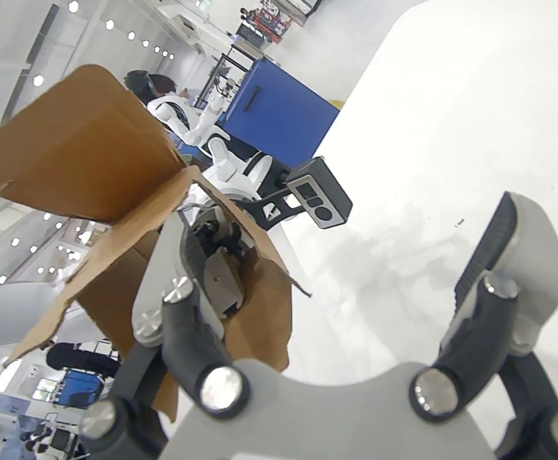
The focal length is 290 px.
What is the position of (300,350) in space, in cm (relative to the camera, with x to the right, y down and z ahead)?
(3.6, 17.5, 45.0)

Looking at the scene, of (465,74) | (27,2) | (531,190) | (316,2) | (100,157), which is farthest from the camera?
(316,2)

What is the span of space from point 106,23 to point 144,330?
7.137m

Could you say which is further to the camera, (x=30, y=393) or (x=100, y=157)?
(x=30, y=393)

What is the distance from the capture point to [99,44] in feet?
17.656

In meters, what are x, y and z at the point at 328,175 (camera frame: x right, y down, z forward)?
(0.049, -0.051, 0.269)

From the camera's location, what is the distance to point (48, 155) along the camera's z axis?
147 millimetres

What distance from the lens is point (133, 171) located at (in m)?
0.182

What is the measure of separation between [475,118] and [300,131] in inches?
48.26

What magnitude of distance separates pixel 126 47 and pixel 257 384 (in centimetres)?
747.5

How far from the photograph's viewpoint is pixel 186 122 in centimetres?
239.1

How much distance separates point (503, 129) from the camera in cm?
27.9

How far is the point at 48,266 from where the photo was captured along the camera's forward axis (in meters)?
5.534

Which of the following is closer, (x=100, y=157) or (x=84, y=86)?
(x=84, y=86)

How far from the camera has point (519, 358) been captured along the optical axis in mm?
69

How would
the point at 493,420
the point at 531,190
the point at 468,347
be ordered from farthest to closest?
the point at 531,190 → the point at 493,420 → the point at 468,347

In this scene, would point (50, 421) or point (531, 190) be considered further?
point (50, 421)

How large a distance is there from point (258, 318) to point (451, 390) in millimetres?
143

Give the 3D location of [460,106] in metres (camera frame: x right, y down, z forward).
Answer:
(0.246, -0.164, 0.347)

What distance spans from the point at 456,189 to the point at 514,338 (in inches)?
11.43

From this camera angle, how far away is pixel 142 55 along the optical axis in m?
5.982

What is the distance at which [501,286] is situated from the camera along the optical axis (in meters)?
0.065

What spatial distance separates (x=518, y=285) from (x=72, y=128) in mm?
188
